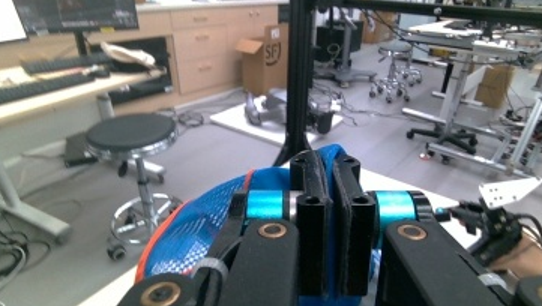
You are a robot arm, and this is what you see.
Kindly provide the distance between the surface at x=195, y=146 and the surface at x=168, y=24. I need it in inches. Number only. 44.3
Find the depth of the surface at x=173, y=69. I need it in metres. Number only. 2.894
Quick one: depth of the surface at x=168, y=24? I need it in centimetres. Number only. 274.0
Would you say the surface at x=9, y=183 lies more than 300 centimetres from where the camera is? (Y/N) N
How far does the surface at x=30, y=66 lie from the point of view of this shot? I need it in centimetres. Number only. 159.0
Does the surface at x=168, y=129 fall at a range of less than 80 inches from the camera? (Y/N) Y
